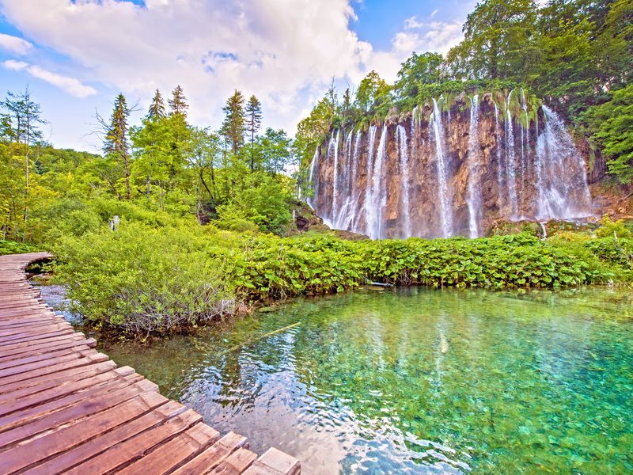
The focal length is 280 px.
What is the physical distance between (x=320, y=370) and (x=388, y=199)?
22.8 meters

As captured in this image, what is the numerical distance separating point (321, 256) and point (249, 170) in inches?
662

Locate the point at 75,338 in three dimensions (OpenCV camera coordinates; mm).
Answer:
(-2818, 1180, 3289)

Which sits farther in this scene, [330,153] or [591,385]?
[330,153]

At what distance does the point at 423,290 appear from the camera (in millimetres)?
8812

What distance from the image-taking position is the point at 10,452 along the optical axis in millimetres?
1451

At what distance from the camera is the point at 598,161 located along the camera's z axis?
20.5m

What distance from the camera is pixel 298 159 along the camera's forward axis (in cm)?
2970

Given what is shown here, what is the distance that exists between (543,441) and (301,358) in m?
2.64

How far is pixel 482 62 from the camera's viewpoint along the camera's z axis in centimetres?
2844

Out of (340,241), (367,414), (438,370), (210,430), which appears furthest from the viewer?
(340,241)

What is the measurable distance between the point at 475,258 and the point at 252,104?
105 ft

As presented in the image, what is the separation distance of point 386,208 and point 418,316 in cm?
1979

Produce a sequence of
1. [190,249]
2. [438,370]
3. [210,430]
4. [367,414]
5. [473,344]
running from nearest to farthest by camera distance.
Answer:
[210,430] → [367,414] → [438,370] → [473,344] → [190,249]

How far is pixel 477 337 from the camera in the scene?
461 cm

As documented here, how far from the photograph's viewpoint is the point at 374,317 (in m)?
5.80

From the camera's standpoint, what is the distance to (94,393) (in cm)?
210

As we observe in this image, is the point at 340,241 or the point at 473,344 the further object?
the point at 340,241

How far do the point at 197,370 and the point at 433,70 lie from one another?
35.2 metres

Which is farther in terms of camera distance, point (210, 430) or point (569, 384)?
point (569, 384)

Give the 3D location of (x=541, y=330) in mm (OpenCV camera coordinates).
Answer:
(3903, 1612, 4875)

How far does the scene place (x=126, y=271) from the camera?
4.30m

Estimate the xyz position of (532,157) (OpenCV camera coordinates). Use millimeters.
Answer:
(16499, -6145, 21516)
